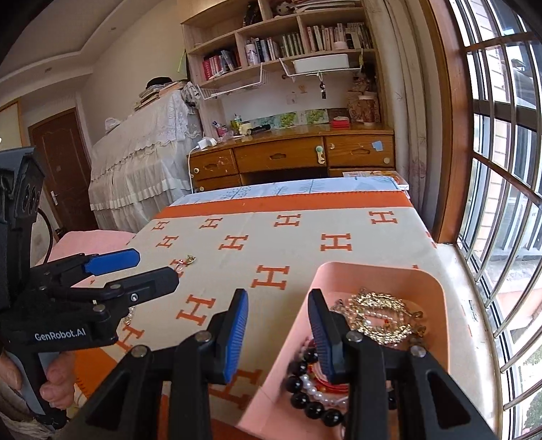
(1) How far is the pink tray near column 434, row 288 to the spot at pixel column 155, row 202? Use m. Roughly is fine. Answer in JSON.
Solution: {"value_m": 1.6}
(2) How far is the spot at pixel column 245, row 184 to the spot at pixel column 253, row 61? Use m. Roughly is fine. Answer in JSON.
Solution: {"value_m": 0.8}
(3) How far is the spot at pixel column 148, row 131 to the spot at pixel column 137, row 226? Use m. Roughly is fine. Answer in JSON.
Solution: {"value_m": 0.8}
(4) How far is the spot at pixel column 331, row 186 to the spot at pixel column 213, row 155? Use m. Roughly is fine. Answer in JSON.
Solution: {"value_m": 0.9}
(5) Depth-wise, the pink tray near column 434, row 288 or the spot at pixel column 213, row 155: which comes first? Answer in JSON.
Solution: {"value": "pink tray near column 434, row 288"}
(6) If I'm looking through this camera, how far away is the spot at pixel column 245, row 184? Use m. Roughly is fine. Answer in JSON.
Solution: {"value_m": 1.3}
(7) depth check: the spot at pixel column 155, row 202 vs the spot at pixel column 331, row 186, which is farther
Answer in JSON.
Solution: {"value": "spot at pixel column 155, row 202"}
